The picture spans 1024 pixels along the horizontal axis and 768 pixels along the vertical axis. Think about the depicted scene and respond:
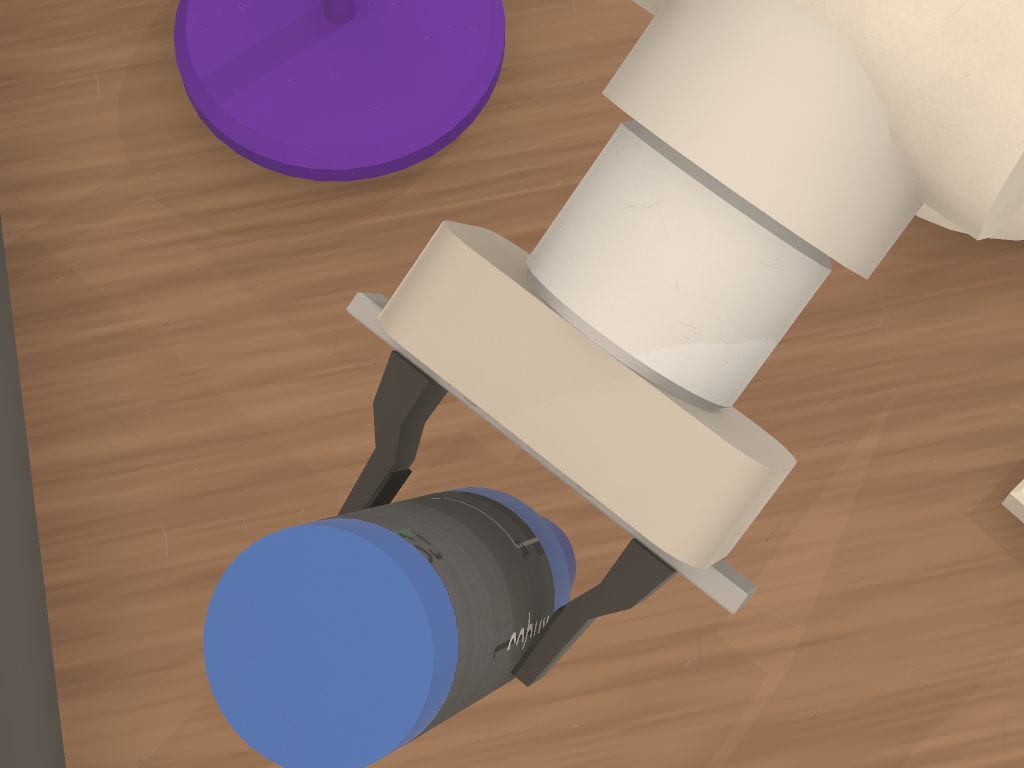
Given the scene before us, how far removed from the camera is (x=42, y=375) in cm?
56.7

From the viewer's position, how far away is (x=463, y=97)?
59.0 centimetres

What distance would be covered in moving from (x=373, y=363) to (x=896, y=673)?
19.4 cm

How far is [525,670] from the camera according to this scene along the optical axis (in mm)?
409

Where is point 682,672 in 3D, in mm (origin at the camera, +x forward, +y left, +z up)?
(527, -52, -89)

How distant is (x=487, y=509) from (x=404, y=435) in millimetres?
27

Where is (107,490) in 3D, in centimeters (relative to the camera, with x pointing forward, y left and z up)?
(55.1, 13.0, -3.4)

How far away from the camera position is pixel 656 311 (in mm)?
376

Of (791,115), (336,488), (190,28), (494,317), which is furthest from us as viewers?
(190,28)

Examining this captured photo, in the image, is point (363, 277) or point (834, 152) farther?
point (363, 277)

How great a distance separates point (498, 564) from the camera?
1.297 feet

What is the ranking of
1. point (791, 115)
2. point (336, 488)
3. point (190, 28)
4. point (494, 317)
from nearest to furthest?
point (791, 115), point (494, 317), point (336, 488), point (190, 28)

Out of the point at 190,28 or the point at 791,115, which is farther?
the point at 190,28

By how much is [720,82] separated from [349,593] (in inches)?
5.19

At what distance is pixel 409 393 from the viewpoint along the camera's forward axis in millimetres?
414

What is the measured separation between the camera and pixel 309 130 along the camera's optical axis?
1.914 ft

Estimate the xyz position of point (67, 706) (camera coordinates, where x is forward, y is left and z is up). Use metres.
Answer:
(0.523, 0.135, -0.098)

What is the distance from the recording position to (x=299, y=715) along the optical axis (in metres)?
0.355

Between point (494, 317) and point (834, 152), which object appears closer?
point (834, 152)

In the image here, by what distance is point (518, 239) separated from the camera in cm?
58.7

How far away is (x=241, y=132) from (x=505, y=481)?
151 mm

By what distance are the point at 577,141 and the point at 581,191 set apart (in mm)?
214

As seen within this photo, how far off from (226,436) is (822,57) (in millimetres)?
270
